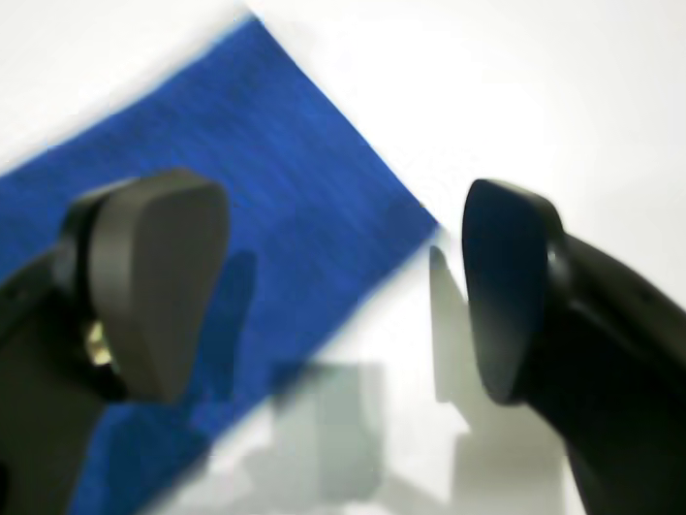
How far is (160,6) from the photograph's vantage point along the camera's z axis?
0.175 meters

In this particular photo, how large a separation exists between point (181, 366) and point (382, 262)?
0.082 m

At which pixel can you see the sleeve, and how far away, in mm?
(223, 159), 169 mm

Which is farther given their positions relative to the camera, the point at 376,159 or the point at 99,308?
the point at 376,159

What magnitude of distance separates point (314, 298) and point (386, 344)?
2.6 cm

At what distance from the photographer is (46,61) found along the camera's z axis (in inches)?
6.93

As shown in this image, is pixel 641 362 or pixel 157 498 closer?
pixel 641 362

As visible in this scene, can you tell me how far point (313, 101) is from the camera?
169 mm

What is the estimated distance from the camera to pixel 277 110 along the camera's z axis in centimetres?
16.9

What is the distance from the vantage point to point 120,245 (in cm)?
7.6

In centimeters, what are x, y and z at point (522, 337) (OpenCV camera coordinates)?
(2.8, 1.2, 8.1)

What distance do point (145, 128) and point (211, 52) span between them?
3.2 cm

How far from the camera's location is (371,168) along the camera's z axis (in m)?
0.166

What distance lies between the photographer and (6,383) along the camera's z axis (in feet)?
0.220

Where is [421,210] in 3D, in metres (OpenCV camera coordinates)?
(0.025, -0.014, 0.164)

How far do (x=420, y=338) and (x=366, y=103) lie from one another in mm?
76

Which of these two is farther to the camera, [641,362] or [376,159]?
[376,159]

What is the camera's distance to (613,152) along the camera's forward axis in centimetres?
16.1
